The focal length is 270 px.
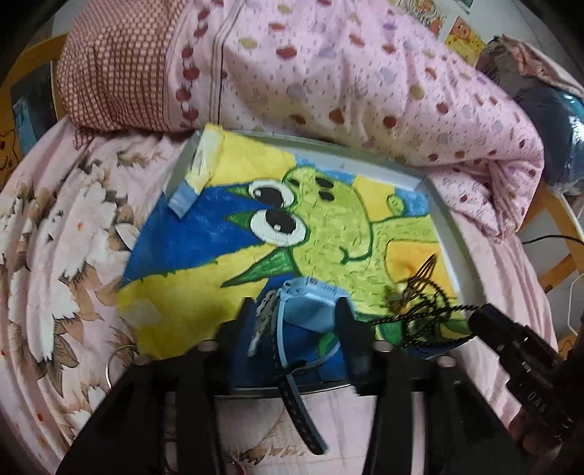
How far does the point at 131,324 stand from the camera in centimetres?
13.2

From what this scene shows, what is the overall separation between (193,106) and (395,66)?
0.210m

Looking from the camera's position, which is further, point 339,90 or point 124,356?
point 339,90

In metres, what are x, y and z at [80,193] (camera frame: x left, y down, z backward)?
(0.185, -0.049, -0.161)

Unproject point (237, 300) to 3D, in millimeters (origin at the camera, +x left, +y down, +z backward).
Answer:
(40, 33, -166)

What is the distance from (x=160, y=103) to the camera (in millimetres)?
211

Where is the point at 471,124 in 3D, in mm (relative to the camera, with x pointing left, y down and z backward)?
(-201, -147, -230)

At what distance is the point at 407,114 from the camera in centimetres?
23.3

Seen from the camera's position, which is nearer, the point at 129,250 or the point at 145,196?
the point at 129,250

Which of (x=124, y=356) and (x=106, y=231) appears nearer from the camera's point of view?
(x=124, y=356)

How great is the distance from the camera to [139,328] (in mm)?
133

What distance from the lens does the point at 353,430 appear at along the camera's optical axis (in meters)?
0.139

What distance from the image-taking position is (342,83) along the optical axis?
0.216 m

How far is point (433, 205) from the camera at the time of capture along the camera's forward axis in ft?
0.955

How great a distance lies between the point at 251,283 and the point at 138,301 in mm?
78

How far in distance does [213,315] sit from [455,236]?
26.9 cm

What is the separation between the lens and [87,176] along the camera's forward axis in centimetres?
17.4

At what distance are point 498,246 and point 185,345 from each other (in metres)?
0.415

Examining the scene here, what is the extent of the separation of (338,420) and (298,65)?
28.9 centimetres

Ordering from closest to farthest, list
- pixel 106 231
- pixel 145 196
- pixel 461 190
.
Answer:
pixel 106 231 < pixel 145 196 < pixel 461 190

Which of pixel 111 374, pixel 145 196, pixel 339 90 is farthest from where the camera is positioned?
pixel 339 90

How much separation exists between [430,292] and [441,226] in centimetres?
10.2

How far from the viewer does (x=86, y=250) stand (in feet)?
0.441
